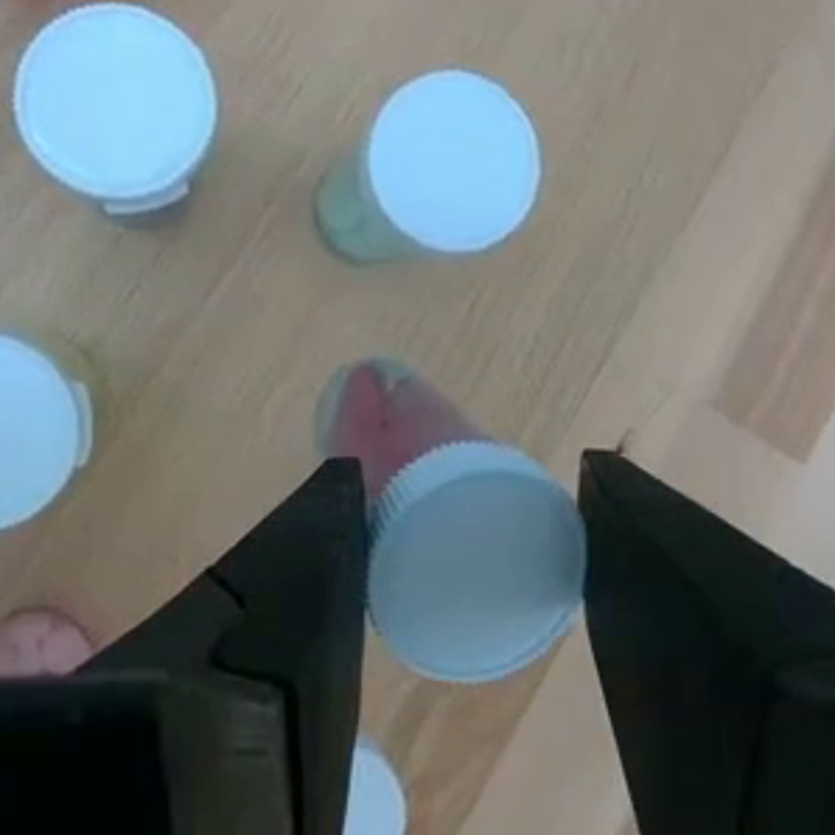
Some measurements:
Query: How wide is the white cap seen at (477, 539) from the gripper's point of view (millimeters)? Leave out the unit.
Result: 23
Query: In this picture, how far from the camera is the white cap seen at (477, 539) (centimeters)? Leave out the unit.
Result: 9.6
